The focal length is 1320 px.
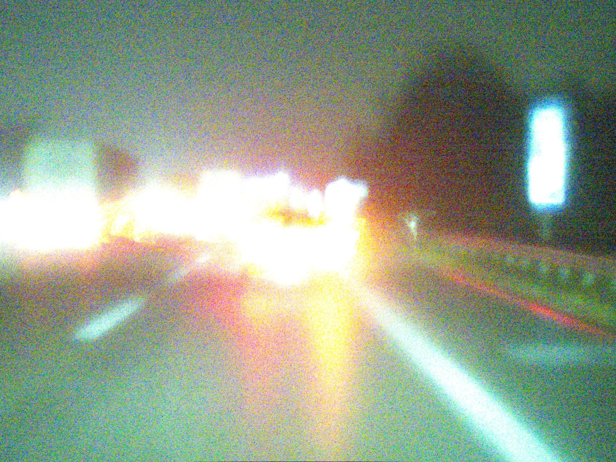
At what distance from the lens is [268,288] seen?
74.0 feet

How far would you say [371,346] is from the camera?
14430 mm

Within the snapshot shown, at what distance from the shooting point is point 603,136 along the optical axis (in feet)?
104

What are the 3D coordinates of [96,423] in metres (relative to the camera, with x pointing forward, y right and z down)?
(9.06, -1.45, 1.32)

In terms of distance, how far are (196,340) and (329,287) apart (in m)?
7.34

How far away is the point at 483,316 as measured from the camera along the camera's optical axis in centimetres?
3205

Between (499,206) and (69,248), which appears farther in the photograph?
(69,248)

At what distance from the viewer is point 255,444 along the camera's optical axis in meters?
8.33

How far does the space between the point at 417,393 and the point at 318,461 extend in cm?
291

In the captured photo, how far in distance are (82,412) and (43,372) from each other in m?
2.44

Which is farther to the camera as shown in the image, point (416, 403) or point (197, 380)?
point (197, 380)

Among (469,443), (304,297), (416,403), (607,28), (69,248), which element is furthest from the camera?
(69,248)

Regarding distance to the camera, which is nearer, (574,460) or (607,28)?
(574,460)

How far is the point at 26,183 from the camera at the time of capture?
153 ft

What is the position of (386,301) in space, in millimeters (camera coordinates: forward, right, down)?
(20730, 1235, 1103)

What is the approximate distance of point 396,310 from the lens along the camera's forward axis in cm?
1957

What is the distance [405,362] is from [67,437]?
208 inches

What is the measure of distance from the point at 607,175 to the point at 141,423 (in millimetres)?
24161

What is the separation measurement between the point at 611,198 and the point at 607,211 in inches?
13.1

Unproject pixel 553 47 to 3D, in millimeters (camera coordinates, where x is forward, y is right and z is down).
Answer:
(31759, 5911, -4376)

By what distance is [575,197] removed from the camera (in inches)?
1256

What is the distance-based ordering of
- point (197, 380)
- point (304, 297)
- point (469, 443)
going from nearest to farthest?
point (469, 443) → point (197, 380) → point (304, 297)

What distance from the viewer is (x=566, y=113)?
31.8 meters
